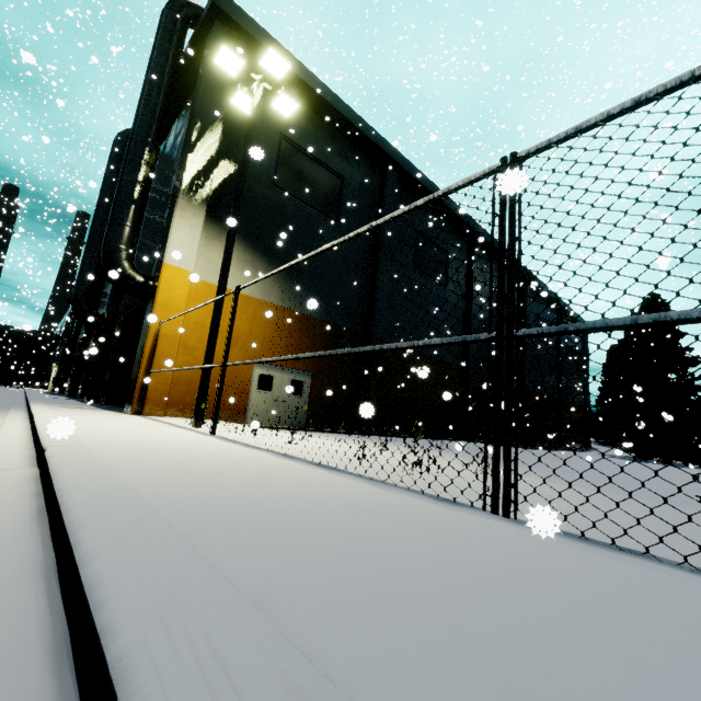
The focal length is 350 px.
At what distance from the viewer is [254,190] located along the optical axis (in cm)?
1459

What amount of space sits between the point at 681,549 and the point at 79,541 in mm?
3279

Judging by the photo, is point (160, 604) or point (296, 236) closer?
point (160, 604)

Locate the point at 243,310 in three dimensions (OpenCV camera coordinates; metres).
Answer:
(-4.23, -1.59, 13.90)

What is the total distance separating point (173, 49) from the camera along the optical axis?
13.5 m

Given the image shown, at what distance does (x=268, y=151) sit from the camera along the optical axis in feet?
49.9

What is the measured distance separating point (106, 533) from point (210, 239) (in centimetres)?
1347

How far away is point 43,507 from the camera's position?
2.28 meters

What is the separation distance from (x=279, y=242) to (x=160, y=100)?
291 inches

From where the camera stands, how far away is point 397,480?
3617 mm

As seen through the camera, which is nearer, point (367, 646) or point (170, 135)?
point (367, 646)

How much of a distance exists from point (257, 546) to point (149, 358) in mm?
11254

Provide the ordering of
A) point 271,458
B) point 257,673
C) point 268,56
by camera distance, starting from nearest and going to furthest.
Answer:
point 257,673 → point 271,458 → point 268,56

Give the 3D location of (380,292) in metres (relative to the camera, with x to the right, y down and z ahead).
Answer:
(1.62, -3.09, 18.81)

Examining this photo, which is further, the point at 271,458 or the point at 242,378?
the point at 242,378

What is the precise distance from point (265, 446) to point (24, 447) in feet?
9.84

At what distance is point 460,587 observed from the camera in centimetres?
132

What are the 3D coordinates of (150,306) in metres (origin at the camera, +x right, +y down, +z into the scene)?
(-6.61, -1.47, 11.59)

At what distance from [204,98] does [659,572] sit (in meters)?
16.7

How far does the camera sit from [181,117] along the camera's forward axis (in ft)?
57.3

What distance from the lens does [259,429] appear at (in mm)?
9859

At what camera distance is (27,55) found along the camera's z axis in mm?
4770

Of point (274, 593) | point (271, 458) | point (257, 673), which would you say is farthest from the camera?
point (271, 458)
